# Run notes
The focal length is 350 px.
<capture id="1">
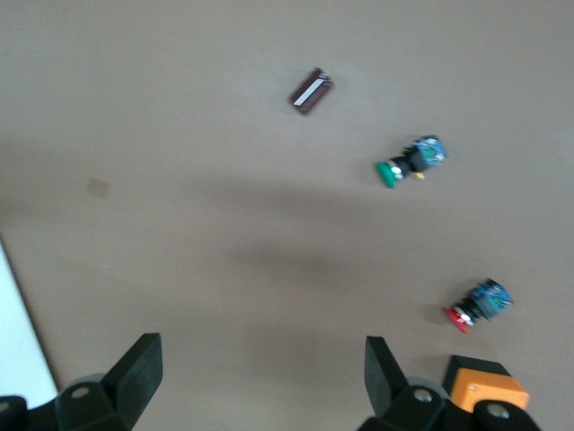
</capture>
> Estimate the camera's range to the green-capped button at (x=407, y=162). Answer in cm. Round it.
Around 43 cm.
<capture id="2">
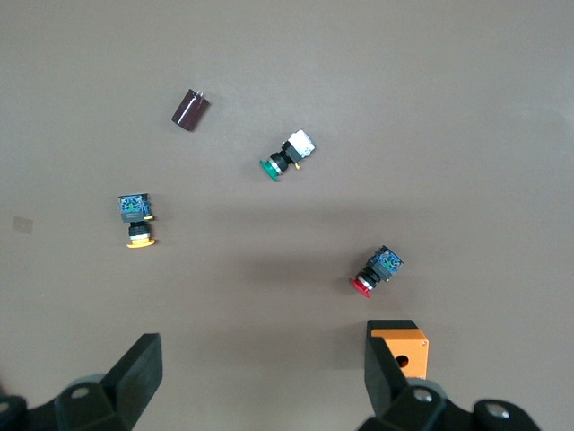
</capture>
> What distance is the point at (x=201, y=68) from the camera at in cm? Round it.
Around 49 cm.
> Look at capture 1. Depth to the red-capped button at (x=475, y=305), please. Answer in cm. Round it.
Around 47 cm.
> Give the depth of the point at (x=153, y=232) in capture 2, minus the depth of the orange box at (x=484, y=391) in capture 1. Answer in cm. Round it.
9 cm.
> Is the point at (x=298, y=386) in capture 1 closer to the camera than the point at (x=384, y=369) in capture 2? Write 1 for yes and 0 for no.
0
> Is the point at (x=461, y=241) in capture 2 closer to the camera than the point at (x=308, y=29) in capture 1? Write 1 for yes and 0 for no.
0
